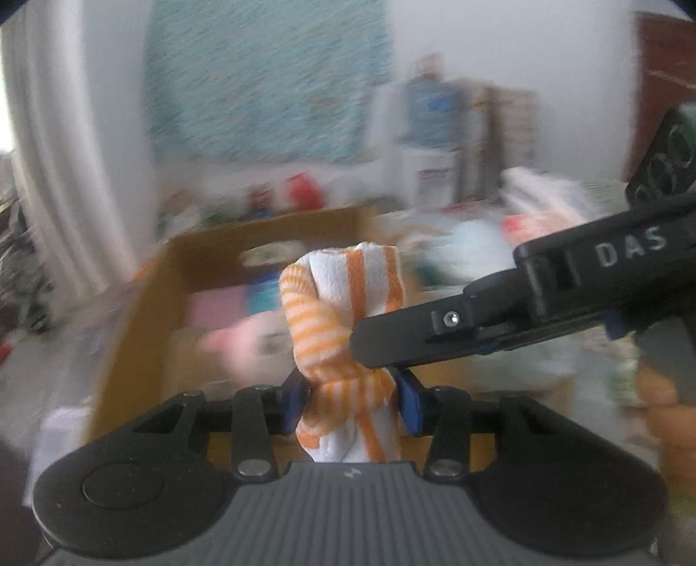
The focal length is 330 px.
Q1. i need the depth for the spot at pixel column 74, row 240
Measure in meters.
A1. 1.006 meters

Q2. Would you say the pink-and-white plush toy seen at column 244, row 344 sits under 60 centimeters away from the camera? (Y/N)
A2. Y

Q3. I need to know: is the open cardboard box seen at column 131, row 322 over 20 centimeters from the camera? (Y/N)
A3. Y

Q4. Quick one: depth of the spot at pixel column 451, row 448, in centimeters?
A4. 6.7 centimeters

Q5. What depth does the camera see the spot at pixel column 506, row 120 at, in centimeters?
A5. 149.6 centimeters

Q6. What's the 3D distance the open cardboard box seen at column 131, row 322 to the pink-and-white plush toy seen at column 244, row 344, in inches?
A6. 5.0 inches

